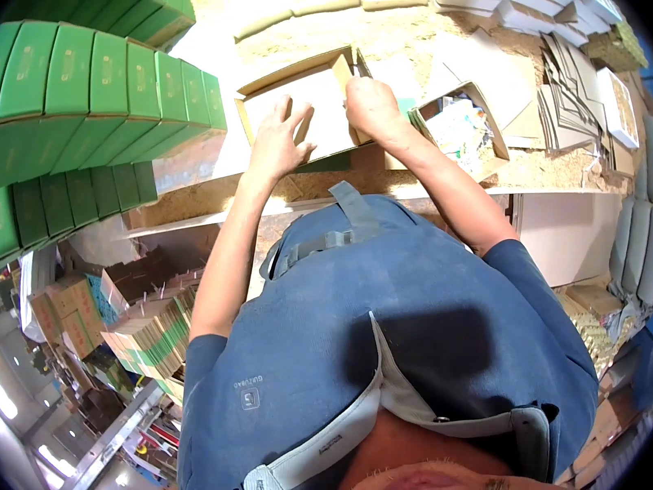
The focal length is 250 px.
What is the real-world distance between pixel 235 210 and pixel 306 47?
50.4 centimetres

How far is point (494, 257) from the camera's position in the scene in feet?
0.923

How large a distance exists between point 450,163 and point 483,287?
214 millimetres

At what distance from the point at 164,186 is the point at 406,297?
0.838m

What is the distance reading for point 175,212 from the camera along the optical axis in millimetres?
856

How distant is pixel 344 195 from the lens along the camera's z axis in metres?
0.352

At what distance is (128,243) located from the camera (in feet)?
5.502

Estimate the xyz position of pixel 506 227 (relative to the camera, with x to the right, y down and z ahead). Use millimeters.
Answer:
(265, -25, 299)

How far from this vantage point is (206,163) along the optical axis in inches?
26.15

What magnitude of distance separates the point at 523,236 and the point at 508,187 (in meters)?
0.751

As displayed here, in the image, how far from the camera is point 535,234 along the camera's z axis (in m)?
1.038

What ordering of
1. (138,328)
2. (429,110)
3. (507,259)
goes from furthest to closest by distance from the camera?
(138,328) > (429,110) > (507,259)

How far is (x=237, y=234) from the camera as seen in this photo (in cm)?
34.6

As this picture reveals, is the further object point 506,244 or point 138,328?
point 138,328

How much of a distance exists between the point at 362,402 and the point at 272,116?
0.440 metres

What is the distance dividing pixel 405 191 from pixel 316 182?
0.275 meters

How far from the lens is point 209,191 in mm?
848

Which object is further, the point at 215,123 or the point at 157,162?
the point at 157,162

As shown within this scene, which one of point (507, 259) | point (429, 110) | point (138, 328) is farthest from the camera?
point (138, 328)

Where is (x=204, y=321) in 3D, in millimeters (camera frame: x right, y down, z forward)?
(-172, 109, 314)

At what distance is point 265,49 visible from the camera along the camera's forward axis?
1.712 ft

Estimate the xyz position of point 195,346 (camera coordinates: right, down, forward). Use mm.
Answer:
(-174, 136, 282)

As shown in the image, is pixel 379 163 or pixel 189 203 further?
pixel 189 203
